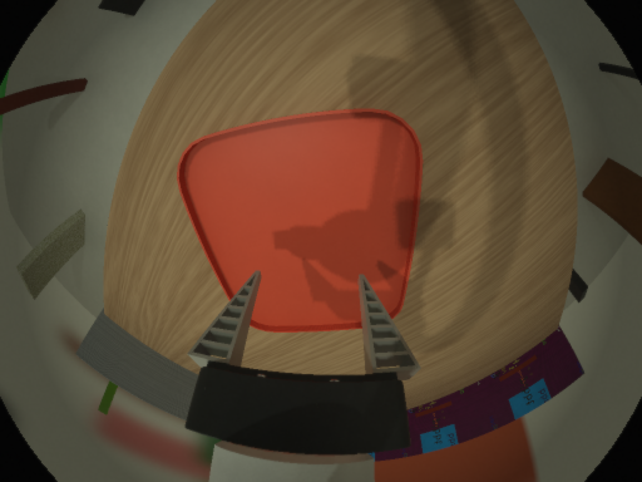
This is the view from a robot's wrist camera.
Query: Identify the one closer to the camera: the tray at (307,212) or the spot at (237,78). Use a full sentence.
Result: From the camera's viewpoint, the closer of the tray at (307,212) and the spot at (237,78) is the spot at (237,78).
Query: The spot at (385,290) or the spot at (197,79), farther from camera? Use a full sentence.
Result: Looking at the spot at (385,290) and the spot at (197,79), the one further back is the spot at (385,290).
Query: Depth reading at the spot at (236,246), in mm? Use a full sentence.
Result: As far as I can tell, the spot at (236,246) is 223 mm from the camera.
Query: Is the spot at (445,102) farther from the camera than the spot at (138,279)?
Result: No.
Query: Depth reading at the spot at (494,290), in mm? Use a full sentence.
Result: Seen from the camera, the spot at (494,290) lies at a depth of 268 mm.
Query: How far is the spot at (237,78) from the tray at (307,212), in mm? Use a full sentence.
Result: The straight-line distance between the spot at (237,78) and the tray at (307,212) is 134 mm.
